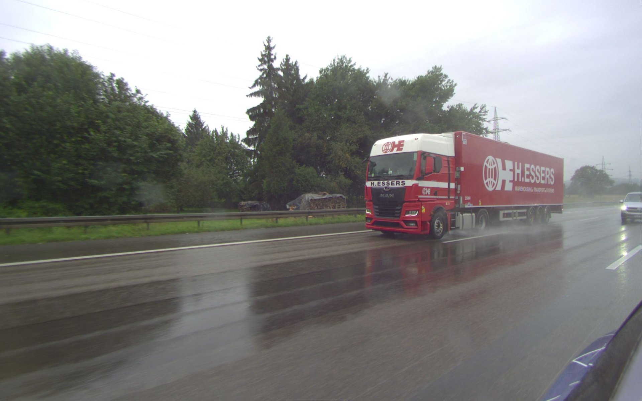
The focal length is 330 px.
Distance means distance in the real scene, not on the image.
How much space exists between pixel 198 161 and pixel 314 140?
2188 cm

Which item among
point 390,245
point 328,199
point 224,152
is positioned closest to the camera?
point 390,245

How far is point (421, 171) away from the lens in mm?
11411

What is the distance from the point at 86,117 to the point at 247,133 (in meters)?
21.7

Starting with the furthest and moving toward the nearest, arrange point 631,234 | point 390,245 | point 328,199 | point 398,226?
point 328,199
point 631,234
point 398,226
point 390,245

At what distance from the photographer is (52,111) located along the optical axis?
46.3 ft

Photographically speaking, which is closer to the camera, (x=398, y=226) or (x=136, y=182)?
(x=398, y=226)

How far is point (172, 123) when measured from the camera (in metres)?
19.4

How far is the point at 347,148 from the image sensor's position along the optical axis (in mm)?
31754

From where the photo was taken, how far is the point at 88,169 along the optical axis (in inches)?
598

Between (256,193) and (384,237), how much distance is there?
2755 centimetres

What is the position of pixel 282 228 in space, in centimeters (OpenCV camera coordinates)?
(-158, 139, 1505)

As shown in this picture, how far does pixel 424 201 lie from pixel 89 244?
460 inches

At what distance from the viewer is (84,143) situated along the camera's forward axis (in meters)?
15.3

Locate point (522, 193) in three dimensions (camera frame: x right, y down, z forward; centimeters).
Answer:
(1040, -14, 1675)

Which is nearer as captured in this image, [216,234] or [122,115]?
[216,234]

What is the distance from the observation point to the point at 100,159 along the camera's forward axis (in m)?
16.4

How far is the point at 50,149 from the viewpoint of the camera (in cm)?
1455

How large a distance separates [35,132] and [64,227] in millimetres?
5195

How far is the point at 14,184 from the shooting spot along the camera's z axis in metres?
15.2

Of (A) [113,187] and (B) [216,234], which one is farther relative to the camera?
(A) [113,187]

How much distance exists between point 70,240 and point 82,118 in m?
6.99

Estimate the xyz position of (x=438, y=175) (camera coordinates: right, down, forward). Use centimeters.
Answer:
(437, -72, 1191)
